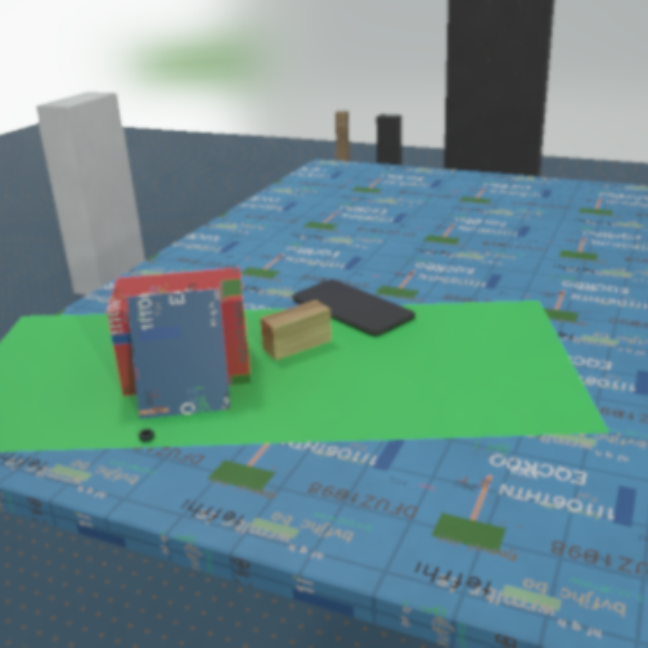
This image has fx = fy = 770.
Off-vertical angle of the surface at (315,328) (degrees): 0°
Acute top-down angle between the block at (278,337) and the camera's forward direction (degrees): 59°
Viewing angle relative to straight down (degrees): 63°
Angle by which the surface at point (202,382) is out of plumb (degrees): 25°
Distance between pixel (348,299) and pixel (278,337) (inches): 6 inches
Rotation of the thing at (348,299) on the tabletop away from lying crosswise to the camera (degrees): 48°
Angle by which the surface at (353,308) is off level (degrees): 0°
